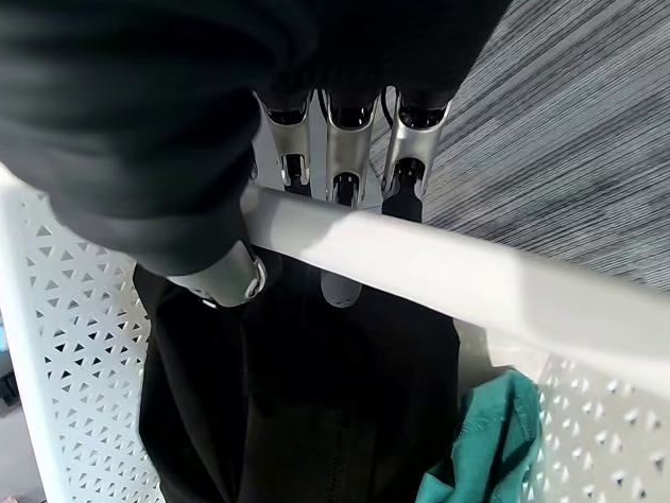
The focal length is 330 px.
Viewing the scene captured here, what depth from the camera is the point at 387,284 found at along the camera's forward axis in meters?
0.085

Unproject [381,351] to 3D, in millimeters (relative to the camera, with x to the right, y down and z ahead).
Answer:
(23, 50, 166)

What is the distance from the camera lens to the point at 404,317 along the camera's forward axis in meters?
0.166

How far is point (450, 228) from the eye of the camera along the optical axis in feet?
2.159

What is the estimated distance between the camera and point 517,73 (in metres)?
0.549

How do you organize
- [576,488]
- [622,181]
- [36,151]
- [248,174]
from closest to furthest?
[36,151], [248,174], [576,488], [622,181]

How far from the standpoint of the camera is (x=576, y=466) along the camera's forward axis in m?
0.125

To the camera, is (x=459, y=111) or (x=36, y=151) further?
(x=459, y=111)

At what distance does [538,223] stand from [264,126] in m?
0.541

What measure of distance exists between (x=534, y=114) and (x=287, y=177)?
536mm

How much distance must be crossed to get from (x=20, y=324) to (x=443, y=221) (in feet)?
2.088

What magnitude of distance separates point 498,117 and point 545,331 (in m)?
0.598

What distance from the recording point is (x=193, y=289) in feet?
0.273

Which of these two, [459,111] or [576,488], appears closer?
[576,488]

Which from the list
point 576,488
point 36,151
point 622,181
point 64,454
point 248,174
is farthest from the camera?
point 622,181

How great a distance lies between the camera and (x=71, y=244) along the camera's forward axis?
0.451 feet

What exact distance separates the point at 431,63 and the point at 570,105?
580mm

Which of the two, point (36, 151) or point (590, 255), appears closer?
point (36, 151)

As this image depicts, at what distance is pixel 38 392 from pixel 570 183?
2.135 feet

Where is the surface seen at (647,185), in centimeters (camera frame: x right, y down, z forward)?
(42.6, -9.0, 48.5)

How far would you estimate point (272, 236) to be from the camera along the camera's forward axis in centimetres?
9.3

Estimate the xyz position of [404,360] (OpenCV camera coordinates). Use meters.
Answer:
(0.034, 0.054, 0.166)

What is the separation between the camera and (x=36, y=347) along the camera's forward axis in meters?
0.138
